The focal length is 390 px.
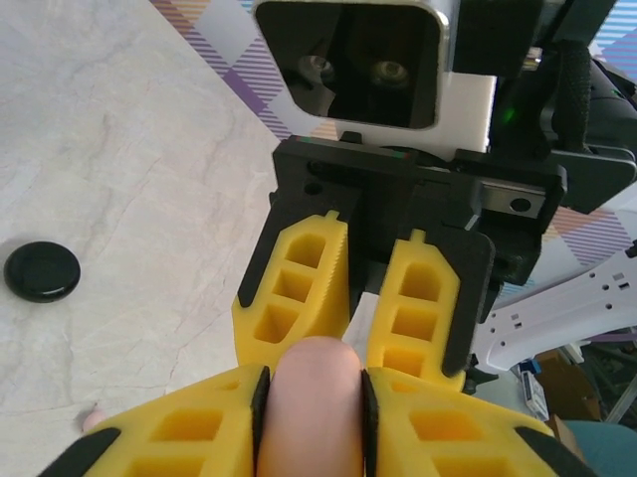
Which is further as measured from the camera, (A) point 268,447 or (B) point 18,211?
(B) point 18,211

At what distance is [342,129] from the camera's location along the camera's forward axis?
0.456 feet

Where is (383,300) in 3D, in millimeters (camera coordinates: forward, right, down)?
(104, 19, 16)

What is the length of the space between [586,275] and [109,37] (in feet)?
2.00

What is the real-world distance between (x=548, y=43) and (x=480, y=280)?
0.12 meters

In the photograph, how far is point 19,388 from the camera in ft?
0.87

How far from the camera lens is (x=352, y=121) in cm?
11.0

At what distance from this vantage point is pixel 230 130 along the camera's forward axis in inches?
22.50

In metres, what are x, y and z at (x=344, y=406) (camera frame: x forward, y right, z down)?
(0.072, 0.006, 0.031)

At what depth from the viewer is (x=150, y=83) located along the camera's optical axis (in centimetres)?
49.7

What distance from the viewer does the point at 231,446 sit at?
57mm

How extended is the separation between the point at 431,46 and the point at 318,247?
0.203 ft

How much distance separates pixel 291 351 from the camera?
0.09 meters

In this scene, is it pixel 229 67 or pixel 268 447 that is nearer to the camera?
pixel 268 447

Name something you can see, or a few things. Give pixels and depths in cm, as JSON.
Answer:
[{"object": "black case", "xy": [43, 270], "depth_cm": 29.3}]

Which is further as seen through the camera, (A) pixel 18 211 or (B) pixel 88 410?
(A) pixel 18 211

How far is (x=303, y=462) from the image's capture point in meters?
0.07

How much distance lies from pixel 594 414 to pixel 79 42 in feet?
12.31
